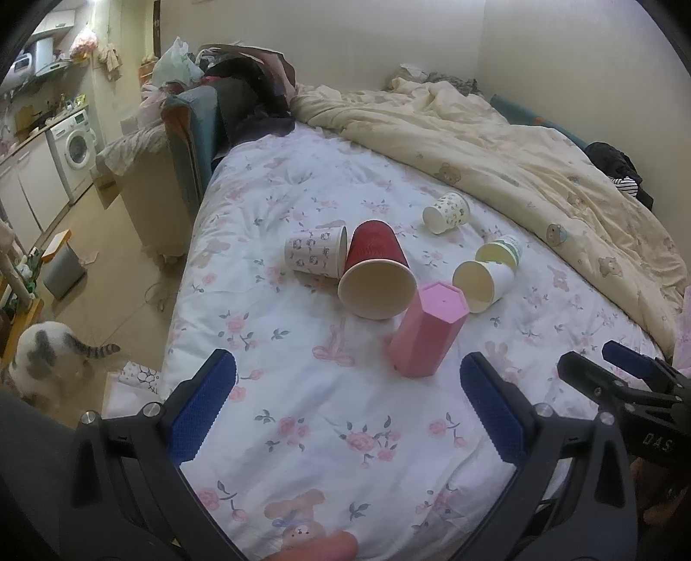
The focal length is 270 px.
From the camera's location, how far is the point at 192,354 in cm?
24.1

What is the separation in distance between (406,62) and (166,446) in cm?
184.7

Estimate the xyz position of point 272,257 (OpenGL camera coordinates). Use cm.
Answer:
(-10.4, 2.7, -36.1)

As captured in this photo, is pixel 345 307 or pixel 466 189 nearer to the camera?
pixel 345 307

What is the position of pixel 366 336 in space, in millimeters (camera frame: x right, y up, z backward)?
(22, -68, -302)

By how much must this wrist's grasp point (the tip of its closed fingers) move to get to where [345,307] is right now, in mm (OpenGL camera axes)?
(-2, -2, -191)

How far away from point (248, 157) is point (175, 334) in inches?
18.51

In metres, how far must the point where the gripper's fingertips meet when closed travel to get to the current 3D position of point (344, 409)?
0.14

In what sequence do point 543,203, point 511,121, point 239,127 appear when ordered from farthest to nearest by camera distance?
1. point 511,121
2. point 239,127
3. point 543,203

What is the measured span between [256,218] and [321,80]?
130.6cm

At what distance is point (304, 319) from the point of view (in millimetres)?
308

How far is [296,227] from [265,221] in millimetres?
59

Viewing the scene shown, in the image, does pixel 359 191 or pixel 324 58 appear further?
pixel 324 58

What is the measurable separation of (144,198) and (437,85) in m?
1.40

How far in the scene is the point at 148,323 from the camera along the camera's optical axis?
78.1 centimetres

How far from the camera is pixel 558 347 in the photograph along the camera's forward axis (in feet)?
0.96

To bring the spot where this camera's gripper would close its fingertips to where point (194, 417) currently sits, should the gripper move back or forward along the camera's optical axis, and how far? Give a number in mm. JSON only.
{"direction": "back", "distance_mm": 62}

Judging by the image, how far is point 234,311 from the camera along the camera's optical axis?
293 mm

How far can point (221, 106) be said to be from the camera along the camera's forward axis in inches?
20.17

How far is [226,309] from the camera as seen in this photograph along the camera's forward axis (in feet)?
0.95

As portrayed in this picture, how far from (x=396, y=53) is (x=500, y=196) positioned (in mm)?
1354

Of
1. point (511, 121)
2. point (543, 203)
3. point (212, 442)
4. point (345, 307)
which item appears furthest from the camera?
point (511, 121)

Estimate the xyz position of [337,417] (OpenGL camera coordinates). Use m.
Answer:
(-0.010, -0.133, -0.229)

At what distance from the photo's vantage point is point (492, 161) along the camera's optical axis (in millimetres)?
574

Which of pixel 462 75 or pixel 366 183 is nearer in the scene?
pixel 366 183

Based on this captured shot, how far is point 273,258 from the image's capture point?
0.36m

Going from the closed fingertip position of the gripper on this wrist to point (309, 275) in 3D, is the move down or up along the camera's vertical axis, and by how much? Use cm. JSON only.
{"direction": "up", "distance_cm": 3.7}
